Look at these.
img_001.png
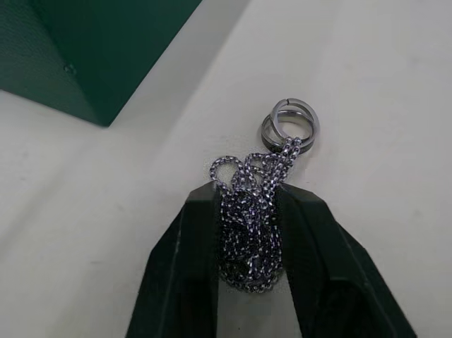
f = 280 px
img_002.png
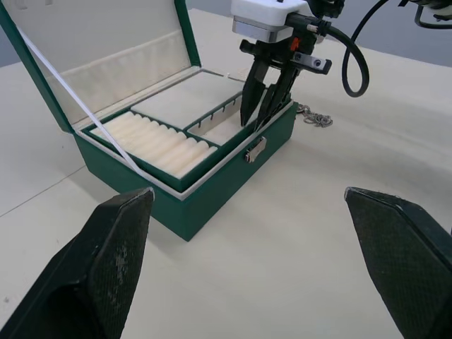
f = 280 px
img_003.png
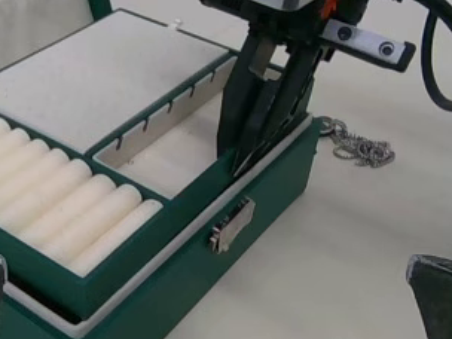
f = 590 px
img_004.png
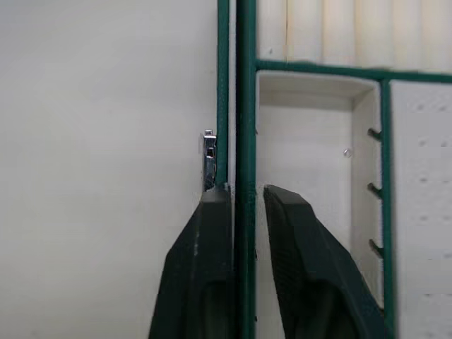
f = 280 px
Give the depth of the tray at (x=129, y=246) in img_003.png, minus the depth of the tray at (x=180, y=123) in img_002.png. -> -8.0 cm
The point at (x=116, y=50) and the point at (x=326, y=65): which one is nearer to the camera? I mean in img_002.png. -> The point at (x=326, y=65)
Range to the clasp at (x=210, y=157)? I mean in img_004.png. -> Around 10.3 cm
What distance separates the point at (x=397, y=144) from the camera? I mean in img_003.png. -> Around 46.2 cm
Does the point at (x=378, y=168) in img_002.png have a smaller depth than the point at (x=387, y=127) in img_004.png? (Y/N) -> N
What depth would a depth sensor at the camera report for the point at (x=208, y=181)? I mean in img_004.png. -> Around 10.2 cm
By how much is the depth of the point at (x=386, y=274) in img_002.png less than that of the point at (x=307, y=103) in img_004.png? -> 4.2 cm
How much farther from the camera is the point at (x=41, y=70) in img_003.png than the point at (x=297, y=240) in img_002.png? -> 6.6 cm
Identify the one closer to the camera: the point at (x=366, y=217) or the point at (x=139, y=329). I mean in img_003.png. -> The point at (x=139, y=329)
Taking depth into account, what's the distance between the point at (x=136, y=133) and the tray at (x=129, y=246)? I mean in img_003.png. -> Around 8.5 cm
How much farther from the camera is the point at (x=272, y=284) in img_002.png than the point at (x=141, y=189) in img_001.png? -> 14.5 cm
